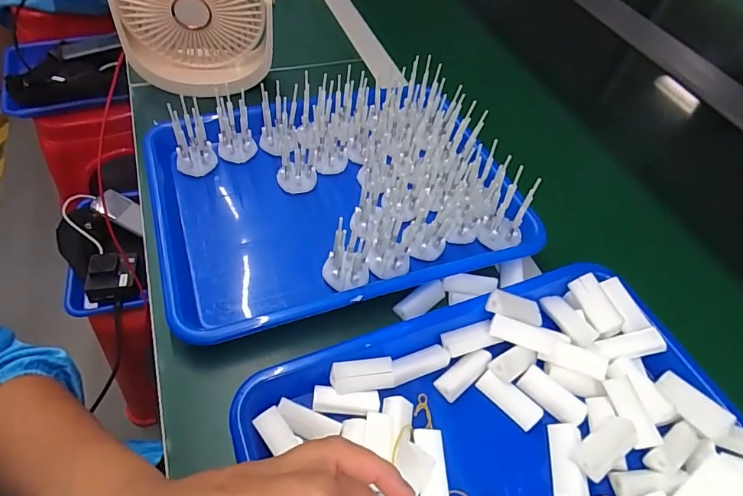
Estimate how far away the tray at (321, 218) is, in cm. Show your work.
Edge pixels: (159, 252), (541, 180)
Physical size ≈ 35.6 cm
Size in pixels = √((541 - 159)² + (252 - 180)²) = 389 px
Focal length ≈ 440 px
Depth = focal length · physical size / size in pixels = 440 · 35.6 / 389 = 40.3 cm
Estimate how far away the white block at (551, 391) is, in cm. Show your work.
Edge pixels: (523, 374), (583, 421)
Physical size ≈ 5.6 cm
Size in pixels = √((583 - 523)² + (421 - 374)²) = 76 px
Depth = focal length · physical size / size in pixels = 440 · 5.6 / 76 = 32.4 cm
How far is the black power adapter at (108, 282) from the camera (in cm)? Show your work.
Edge pixels: (83, 283), (137, 283)
Physical size ≈ 8.7 cm
Size in pixels = 137 - 83 = 54 px
Depth = focal length · physical size / size in pixels = 440 · 8.7 / 54 = 70.9 cm
